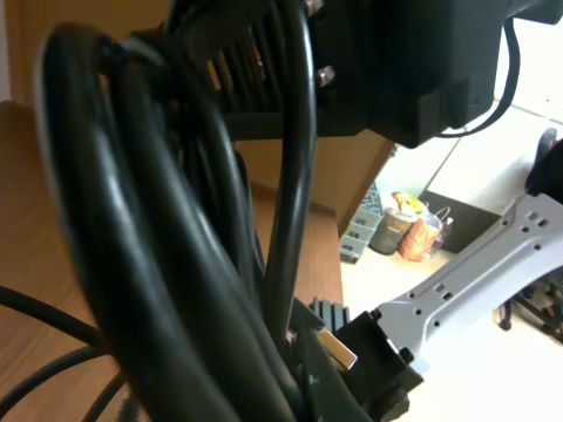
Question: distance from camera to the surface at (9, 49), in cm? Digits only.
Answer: 81.2

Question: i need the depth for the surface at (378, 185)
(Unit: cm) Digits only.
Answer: 243.1

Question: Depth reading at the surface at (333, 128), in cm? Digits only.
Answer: 13.4

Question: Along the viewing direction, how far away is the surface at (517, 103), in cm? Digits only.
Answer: 207.7

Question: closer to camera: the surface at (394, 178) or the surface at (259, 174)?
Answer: surface at (259, 174)

